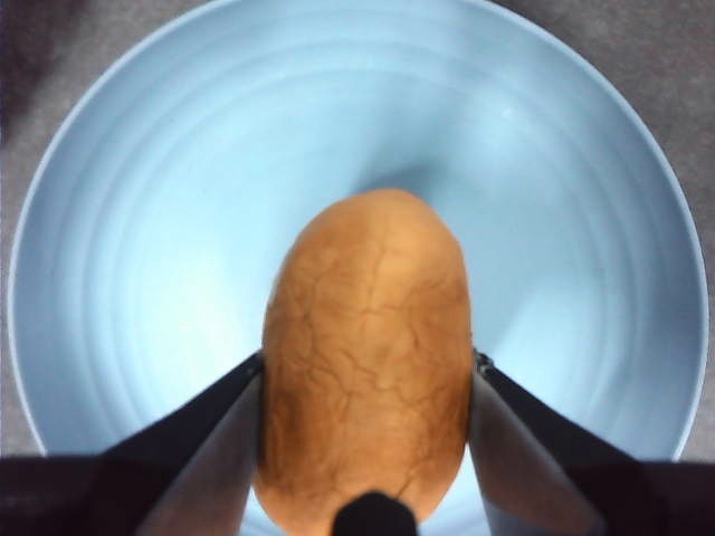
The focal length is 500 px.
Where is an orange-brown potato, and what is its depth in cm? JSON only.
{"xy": [369, 335], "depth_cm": 10.3}
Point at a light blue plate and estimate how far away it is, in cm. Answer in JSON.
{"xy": [257, 112], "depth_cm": 15.4}
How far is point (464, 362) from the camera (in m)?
0.12
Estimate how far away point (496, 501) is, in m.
0.10
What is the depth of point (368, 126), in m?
0.16
